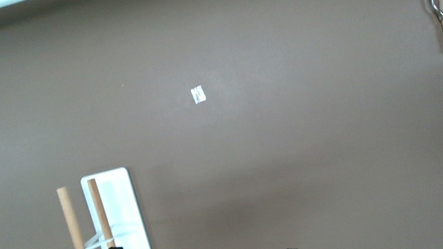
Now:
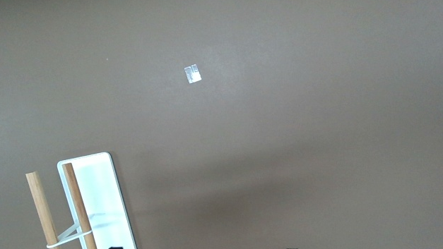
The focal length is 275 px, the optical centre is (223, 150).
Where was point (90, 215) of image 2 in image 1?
[111, 225]
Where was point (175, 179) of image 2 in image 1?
[186, 190]
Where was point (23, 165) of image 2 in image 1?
[50, 183]
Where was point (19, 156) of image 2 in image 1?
[48, 174]
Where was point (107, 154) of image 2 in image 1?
[124, 169]
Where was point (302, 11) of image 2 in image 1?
[294, 34]
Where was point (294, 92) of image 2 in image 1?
[291, 106]
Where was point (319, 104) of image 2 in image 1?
[315, 116]
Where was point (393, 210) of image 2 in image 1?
[391, 212]
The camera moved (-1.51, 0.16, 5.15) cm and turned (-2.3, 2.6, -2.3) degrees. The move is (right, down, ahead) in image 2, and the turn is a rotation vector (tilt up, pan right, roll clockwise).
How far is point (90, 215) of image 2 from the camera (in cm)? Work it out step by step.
Same point in image 1: (111, 225)
Lens distortion: small
Corrected for the turn = (111, 225) rotated by (2.3, -2.6, 2.3) degrees = (95, 210)
Disparity in x = 95 - 90 = 5 px, too small to triangulate
Depth ≈ 54.7 cm
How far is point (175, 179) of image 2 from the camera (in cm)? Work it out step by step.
Same point in image 1: (186, 190)
Lens distortion: small
Corrected for the turn = (186, 190) rotated by (2.3, -2.6, 2.3) degrees = (172, 177)
Disparity in x = 172 - 175 = -3 px, too small to triangulate
Depth ≈ 53.6 cm
